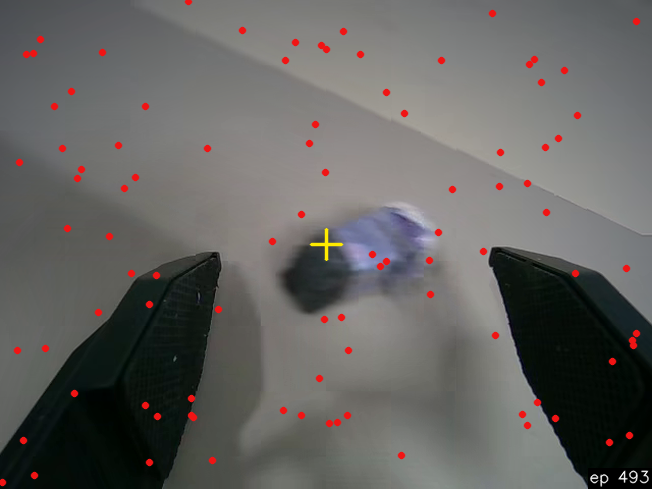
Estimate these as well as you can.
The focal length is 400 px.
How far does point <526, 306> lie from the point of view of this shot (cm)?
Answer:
8.5
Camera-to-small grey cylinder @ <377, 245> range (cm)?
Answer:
9.9
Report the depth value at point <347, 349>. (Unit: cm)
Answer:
9.4
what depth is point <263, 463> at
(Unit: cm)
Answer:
7.9
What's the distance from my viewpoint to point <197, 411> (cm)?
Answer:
8.2
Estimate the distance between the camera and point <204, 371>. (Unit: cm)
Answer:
8.7
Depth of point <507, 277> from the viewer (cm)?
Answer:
9.4
